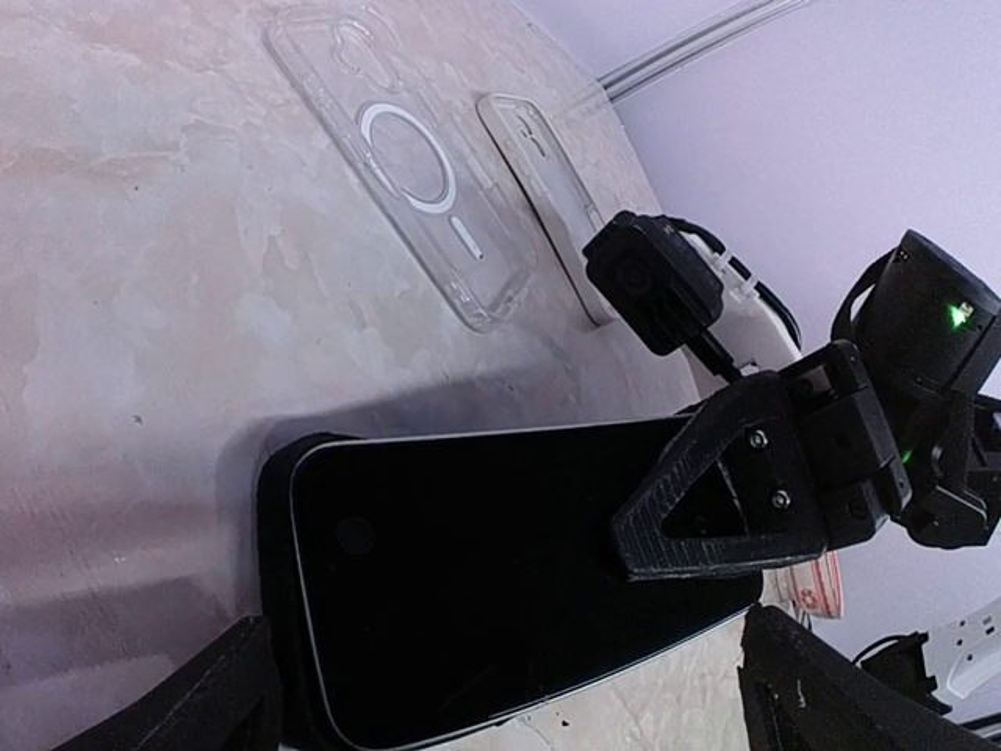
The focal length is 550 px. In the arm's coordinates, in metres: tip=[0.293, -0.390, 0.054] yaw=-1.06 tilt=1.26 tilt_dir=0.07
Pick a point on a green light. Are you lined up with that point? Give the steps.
Green light: at (954, 313)
Spot straight below the gripper: (421, 654)
Offset right in the picture ≈ 0.112 m
Offset up in the picture ≈ 0.093 m
Picture right, in the arm's axes = (cos(yaw), sin(yaw)) = (cos(-1.06), sin(-1.06)) = (0.489, -0.872)
Picture up, in the arm's axes = (-sin(yaw), cos(yaw)) = (0.872, 0.489)
Move = offset right * picture right + offset up * picture up = 0.112 * (0.489, -0.872) + 0.093 * (0.872, 0.489) = (0.136, -0.052) m
New position = tip + move = (0.293, -0.390) + (0.136, -0.052) = (0.429, -0.442) m
Length of the move = sqrt(0.136^2 + (-0.052)^2) = 0.146 m
Lined up (within 0.02 m)? 0.146 >= 0.02, so no
